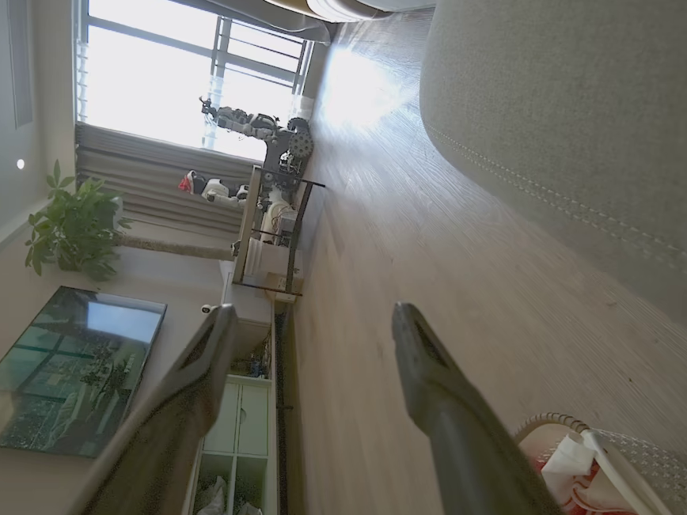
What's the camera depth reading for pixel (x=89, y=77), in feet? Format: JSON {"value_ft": 11.1}
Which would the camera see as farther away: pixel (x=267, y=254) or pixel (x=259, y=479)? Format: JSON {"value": "pixel (x=267, y=254)"}
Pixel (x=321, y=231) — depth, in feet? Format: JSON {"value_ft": 7.9}
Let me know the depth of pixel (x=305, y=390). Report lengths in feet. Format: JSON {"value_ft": 6.8}
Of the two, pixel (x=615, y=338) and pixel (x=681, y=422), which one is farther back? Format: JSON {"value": "pixel (x=615, y=338)"}
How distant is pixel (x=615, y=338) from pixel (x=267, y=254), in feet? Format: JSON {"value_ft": 7.3}
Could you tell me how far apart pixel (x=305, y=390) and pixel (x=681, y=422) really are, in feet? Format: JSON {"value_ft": 6.0}
